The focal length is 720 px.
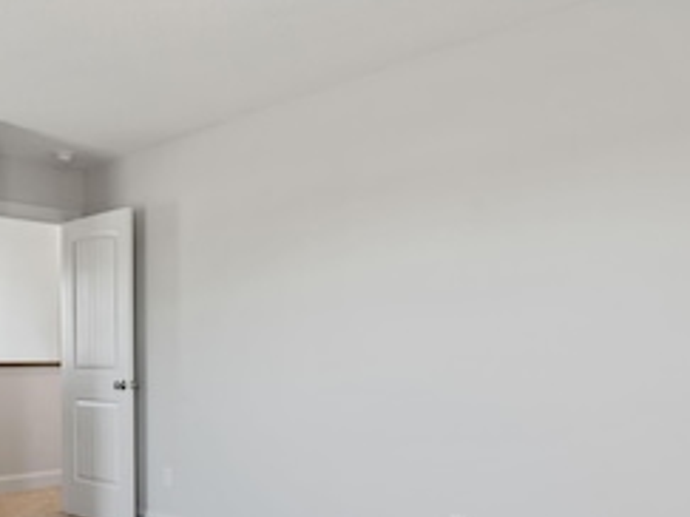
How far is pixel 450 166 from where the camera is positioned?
335cm

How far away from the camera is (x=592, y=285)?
9.47ft

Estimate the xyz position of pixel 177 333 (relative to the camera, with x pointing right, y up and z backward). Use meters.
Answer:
(-1.06, -0.49, -4.42)

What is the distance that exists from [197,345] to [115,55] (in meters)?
1.74

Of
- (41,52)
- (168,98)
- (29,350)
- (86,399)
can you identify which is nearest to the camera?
(41,52)

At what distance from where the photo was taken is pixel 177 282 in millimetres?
4463

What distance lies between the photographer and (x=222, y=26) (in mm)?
3094

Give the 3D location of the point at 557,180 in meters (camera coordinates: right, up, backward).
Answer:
(0.81, 0.27, -3.03)

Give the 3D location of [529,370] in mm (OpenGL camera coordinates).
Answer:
(731, -478, -2982)

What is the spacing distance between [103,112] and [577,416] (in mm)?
2897

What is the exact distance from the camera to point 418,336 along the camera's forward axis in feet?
10.9

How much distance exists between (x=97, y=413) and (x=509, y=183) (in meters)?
3.04

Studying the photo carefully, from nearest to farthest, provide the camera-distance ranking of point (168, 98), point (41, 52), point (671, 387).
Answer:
1. point (671, 387)
2. point (41, 52)
3. point (168, 98)

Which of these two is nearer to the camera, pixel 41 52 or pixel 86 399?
pixel 41 52

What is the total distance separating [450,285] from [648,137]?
939mm

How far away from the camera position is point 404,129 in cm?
353

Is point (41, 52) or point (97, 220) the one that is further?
point (97, 220)

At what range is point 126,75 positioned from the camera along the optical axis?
3.54 m

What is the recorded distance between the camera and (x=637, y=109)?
2883 millimetres

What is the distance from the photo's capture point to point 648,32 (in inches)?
114

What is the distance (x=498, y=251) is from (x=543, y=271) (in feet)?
0.72

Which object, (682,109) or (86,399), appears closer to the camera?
(682,109)

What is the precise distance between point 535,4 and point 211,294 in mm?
2259
